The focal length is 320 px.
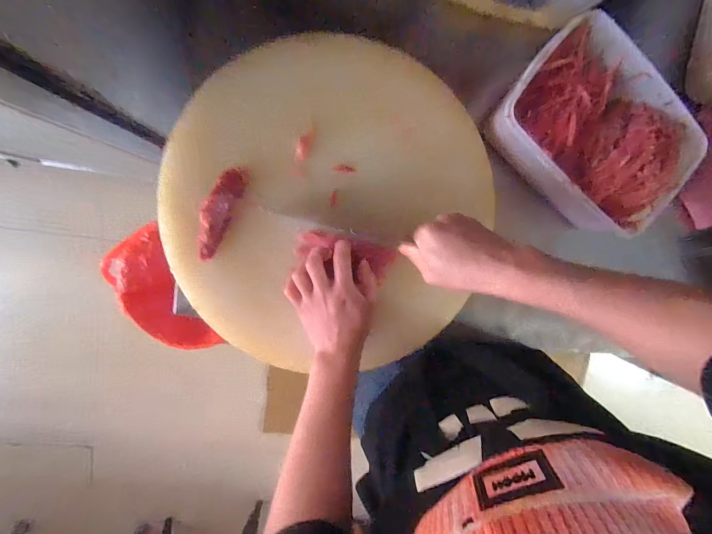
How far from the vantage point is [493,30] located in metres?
0.433

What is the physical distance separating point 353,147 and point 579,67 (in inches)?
12.14

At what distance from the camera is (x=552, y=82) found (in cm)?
39.9

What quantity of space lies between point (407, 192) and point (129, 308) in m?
0.817

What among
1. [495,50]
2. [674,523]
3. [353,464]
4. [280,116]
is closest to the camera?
[674,523]

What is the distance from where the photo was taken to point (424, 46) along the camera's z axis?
1.557 ft

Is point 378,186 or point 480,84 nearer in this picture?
point 378,186

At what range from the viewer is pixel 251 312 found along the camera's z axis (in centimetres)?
42.7

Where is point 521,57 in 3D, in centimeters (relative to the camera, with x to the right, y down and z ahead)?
(22.1, -28.1, 43.3)

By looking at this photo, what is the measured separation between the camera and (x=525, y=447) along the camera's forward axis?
0.258 m

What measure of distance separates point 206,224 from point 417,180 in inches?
10.56

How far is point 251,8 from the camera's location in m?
0.460

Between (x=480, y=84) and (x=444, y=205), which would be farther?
(x=480, y=84)

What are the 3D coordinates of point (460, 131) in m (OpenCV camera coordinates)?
(0.134, -0.175, 0.416)

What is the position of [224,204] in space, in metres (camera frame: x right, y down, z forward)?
(-0.158, -0.076, 0.388)

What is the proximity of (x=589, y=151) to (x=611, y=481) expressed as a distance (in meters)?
0.401

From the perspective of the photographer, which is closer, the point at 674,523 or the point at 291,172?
the point at 674,523

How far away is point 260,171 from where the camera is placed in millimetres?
397

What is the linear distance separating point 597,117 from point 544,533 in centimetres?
47.6

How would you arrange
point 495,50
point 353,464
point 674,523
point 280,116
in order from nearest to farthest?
point 674,523
point 280,116
point 495,50
point 353,464

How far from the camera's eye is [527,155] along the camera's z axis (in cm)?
41.2

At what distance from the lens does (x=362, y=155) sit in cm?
40.7

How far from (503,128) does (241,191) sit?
336 mm
